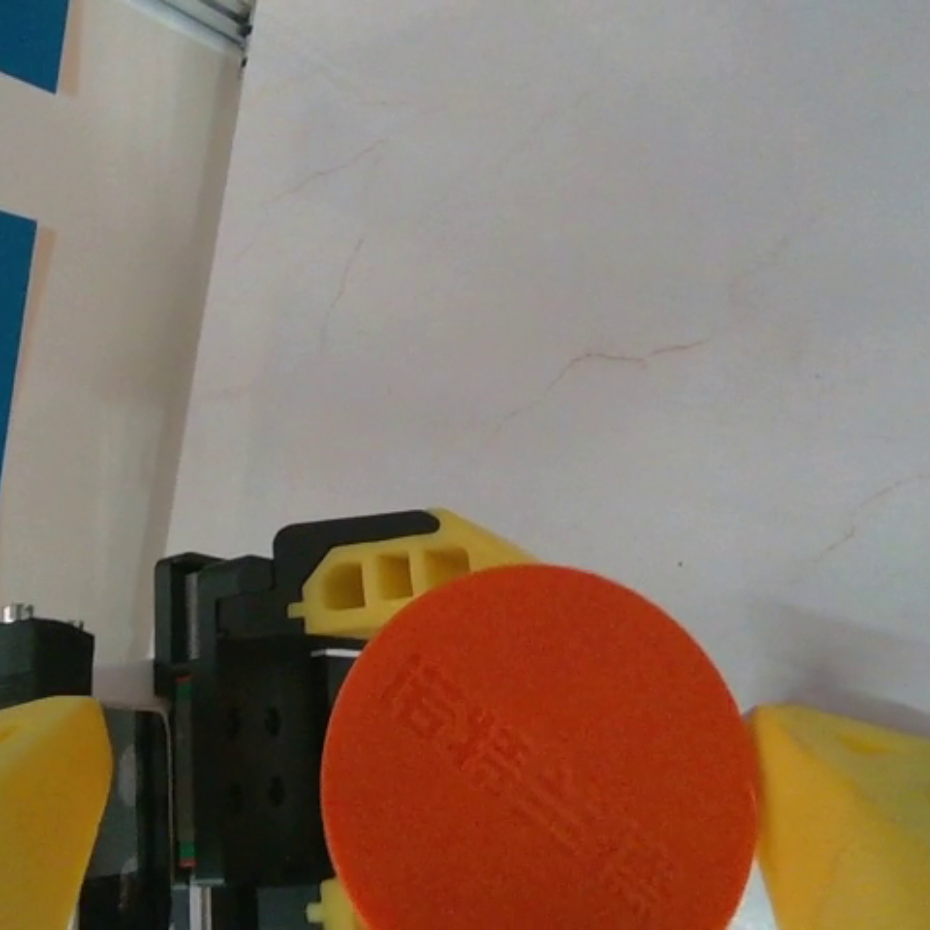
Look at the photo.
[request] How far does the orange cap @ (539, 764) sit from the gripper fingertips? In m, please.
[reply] 0.020 meters.
